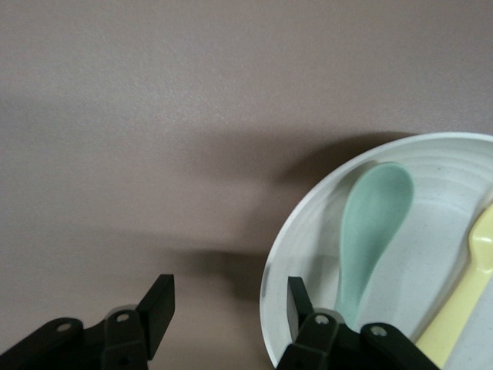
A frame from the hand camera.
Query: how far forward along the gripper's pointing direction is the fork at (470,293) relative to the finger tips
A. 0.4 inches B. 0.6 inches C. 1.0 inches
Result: C
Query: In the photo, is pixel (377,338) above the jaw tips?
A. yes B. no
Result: B
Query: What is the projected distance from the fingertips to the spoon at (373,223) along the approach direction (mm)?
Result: 17 millimetres
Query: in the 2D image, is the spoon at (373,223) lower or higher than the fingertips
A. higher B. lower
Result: A
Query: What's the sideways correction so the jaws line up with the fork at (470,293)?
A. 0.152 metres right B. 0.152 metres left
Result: A
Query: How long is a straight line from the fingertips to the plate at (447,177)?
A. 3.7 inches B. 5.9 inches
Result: B
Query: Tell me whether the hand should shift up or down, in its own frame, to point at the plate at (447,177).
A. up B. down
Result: A
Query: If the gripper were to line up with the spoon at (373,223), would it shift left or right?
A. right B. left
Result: A
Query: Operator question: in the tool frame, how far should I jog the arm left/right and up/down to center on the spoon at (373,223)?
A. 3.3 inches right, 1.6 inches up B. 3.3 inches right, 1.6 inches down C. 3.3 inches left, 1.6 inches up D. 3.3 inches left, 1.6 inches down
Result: A
